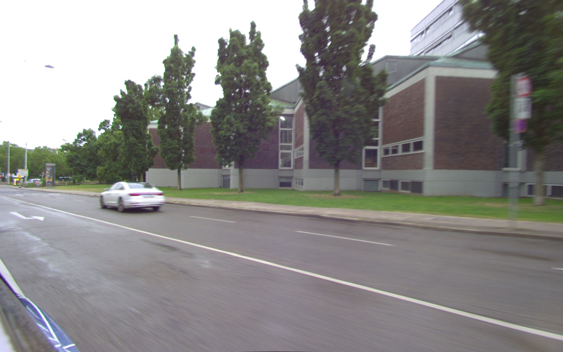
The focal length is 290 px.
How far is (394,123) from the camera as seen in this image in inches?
952

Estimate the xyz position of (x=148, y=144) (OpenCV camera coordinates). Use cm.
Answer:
(-1702, -397, 3881)

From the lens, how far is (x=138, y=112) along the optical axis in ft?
131

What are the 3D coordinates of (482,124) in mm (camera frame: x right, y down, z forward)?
(13872, -3338, 19759)

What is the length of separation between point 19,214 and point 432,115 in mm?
23779

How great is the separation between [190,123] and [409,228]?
3006cm

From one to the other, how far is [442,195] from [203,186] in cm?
2888

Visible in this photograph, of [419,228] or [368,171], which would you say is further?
[368,171]

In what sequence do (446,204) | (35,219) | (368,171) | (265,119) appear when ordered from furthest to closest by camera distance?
(368,171) > (265,119) > (446,204) > (35,219)

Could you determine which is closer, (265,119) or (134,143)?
(265,119)

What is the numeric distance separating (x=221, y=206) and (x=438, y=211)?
11.0m

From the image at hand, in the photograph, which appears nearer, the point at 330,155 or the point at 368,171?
the point at 330,155

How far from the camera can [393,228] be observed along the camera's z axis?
9989 millimetres

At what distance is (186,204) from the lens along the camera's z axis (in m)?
19.2

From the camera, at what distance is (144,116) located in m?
38.6

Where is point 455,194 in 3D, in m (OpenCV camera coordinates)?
(11.96, 1.31, 19.62)

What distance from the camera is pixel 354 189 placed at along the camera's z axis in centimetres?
2638

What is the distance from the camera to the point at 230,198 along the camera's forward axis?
2238cm

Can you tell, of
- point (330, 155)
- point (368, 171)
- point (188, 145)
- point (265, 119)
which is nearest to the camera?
point (330, 155)

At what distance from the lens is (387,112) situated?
83.9 feet

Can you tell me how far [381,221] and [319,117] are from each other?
10136 millimetres

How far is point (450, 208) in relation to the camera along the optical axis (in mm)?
12714

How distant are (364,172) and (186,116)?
19.3m
